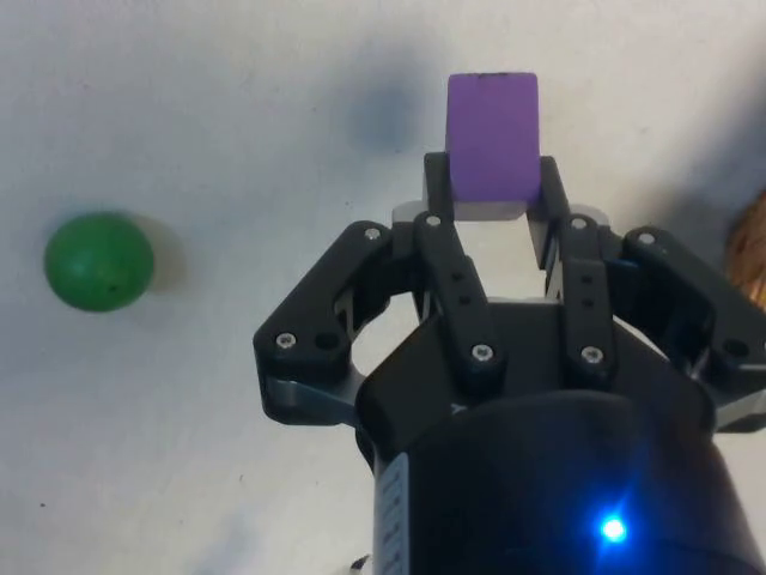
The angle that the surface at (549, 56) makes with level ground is 0 deg.
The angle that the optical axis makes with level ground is 50 deg.
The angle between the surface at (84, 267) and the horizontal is 34 deg.
